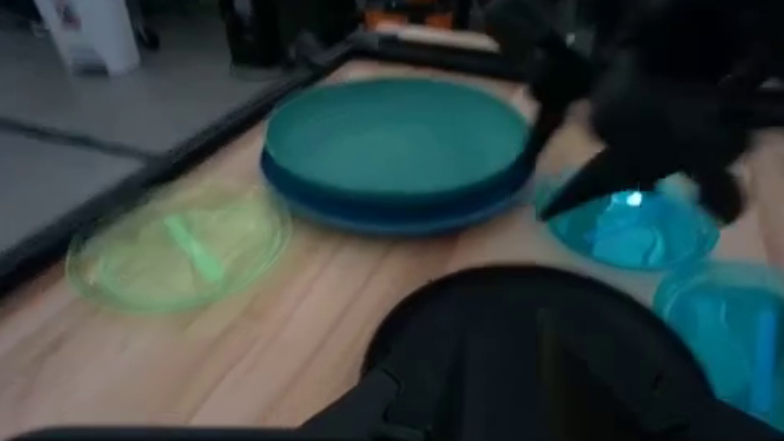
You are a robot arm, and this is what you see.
### Relative to the gripper, how far over to the left or right is the blue plate @ (395, 213) (centimeters)?
Left by 6.4 centimetres.

### Work out how far left or right the teal plate @ (396, 140) is from the claw. (Unit: centimeters)
Left by 7.6 centimetres.

### Along the line the hand is pointing, how far ahead of the fingertips does the blue plate @ (395, 213) lie (centimeters)?
31.0 centimetres.

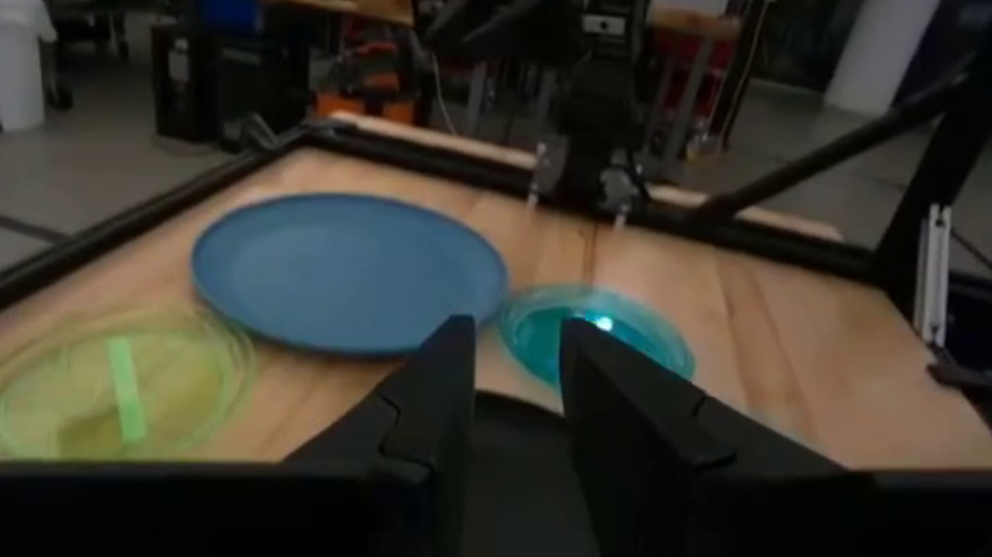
### Along the line the hand is pointing, how far ahead of the fingertips does the black plate @ (518, 463) lie (centimeters)?
20.5 centimetres.

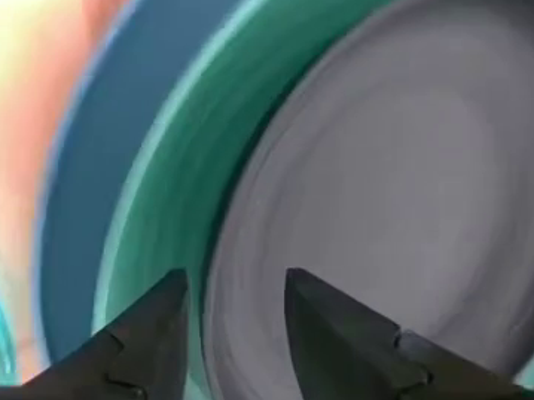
### Along the line the hand is pointing, how far ahead of the fingertips does the blue plate @ (82, 188) lie (centimeters)?
2.9 centimetres.

